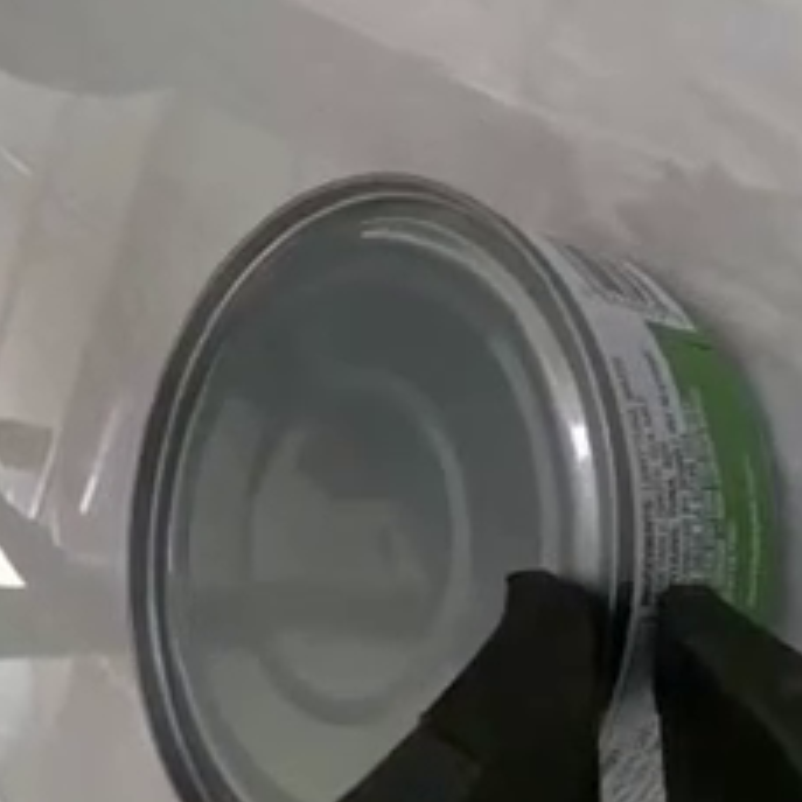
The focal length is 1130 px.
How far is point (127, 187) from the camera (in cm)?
22.4
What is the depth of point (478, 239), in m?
0.111
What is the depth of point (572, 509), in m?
0.102
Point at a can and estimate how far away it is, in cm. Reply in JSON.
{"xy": [457, 411], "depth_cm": 11.2}
